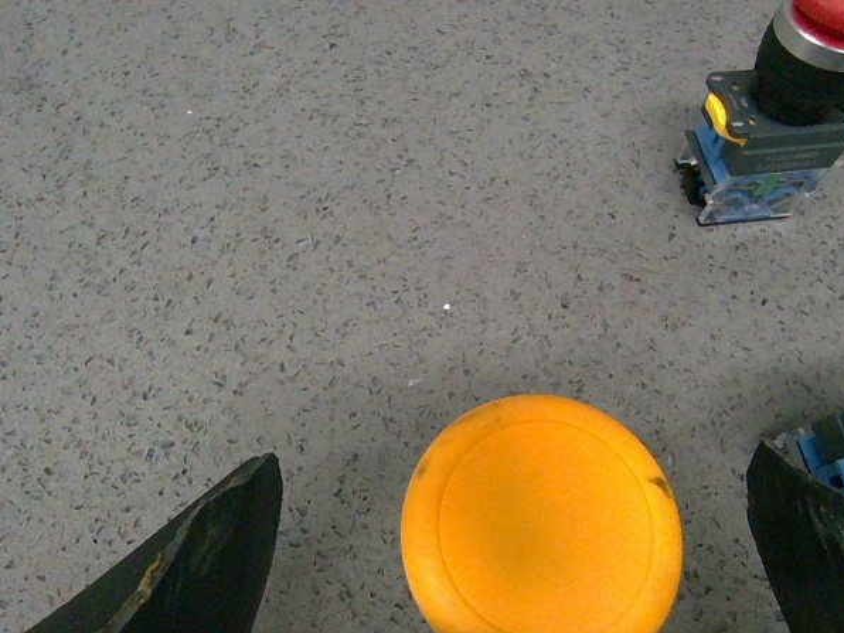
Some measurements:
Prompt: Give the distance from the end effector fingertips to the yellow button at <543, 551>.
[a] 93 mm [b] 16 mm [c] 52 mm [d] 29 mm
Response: [d] 29 mm

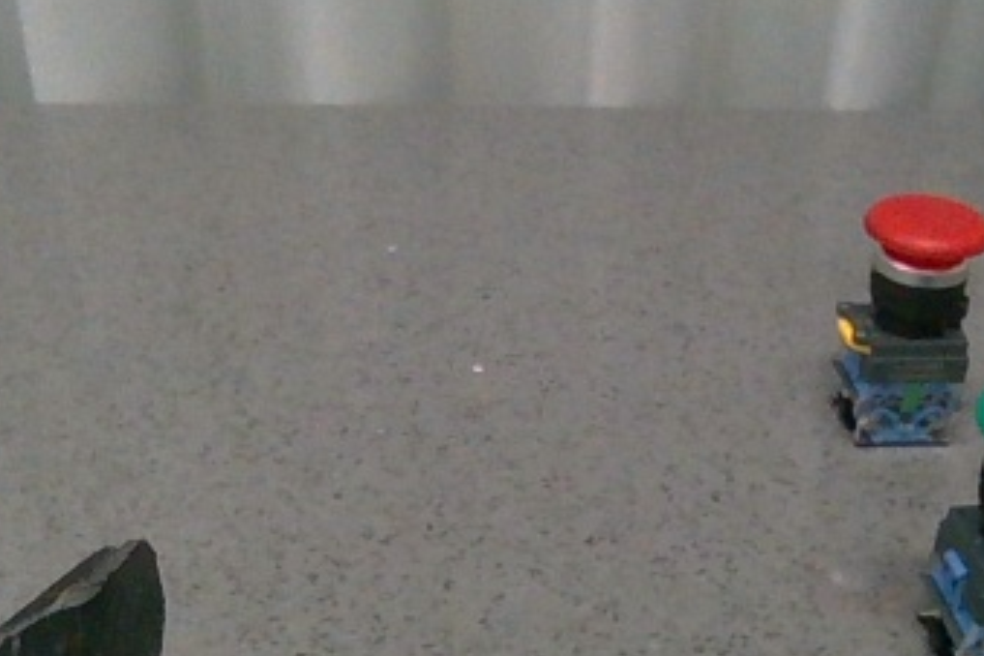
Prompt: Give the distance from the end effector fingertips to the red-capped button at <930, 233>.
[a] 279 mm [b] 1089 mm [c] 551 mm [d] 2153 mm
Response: [a] 279 mm

